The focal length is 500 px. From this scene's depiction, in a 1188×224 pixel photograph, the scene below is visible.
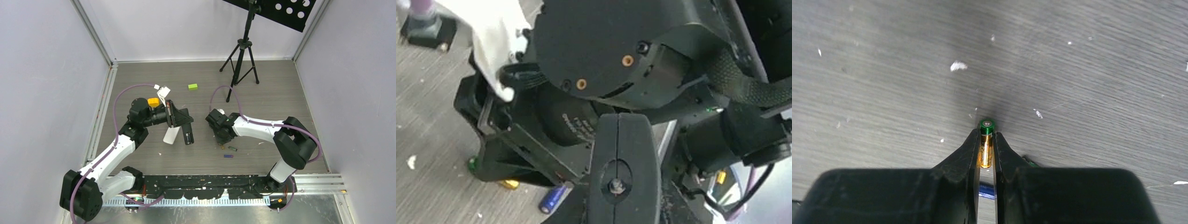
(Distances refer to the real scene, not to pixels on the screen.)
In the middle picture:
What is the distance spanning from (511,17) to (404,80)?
152mm

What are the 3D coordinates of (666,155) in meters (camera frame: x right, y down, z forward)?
(0.083, 0.050, 0.557)

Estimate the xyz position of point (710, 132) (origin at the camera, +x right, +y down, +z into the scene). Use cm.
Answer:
(13.3, 2.3, 55.1)

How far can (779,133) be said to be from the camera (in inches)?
18.84

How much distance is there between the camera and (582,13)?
7.84 inches

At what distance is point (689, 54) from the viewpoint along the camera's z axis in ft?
0.677

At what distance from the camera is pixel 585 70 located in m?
0.195

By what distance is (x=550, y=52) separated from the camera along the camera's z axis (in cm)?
20.5

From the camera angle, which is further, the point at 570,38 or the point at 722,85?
the point at 722,85

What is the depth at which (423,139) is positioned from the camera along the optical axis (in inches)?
14.70

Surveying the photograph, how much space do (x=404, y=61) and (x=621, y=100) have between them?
0.803 feet

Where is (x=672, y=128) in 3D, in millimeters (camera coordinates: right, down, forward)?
(94, 19, 590)

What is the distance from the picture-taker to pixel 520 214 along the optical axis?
15.91 inches

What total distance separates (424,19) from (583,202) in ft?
0.553

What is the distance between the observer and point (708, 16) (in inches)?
7.49

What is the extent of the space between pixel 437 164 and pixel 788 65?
0.261 m

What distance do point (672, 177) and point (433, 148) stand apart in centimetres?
26.9

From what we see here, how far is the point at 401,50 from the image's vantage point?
391mm

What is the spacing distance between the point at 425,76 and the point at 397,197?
0.101m
